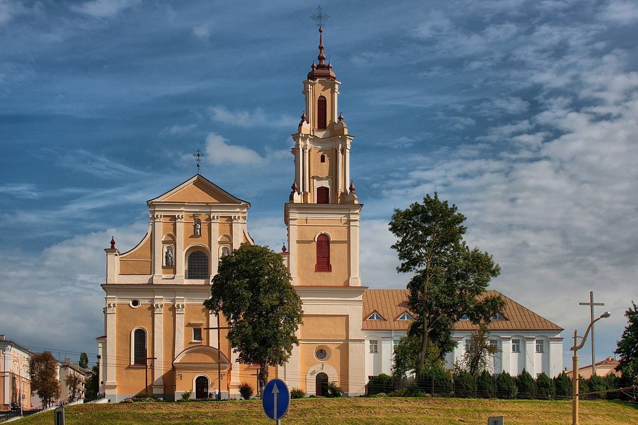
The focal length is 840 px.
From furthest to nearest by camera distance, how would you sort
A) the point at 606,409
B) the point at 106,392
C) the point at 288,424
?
the point at 106,392 > the point at 606,409 > the point at 288,424

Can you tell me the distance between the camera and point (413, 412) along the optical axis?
150ft

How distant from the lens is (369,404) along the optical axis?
152 feet

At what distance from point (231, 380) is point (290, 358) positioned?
4473mm

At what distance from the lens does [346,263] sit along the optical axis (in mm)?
62906

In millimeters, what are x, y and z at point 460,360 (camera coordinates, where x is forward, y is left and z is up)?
(73125, -12286, -12934)

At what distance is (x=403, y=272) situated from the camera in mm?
58312

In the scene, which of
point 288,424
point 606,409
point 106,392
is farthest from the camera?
point 106,392

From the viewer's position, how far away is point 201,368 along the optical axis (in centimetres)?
5850

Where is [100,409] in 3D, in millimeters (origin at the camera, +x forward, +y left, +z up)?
(45250, 11755, -10638)

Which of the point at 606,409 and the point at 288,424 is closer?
the point at 288,424

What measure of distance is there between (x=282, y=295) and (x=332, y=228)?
1235cm

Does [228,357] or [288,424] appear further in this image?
[228,357]

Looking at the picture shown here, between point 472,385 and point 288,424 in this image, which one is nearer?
point 288,424

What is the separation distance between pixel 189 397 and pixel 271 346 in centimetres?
898

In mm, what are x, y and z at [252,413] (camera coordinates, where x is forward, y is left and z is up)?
(44062, 3472, -10554)

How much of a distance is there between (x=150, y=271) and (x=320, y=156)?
15.8 meters

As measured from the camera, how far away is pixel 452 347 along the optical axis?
58.1 meters

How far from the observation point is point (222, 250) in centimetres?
6300

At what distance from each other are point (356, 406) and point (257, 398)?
7721 millimetres

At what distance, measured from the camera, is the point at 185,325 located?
6153 centimetres

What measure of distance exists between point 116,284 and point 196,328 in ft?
21.9

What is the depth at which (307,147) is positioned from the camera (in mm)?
65375
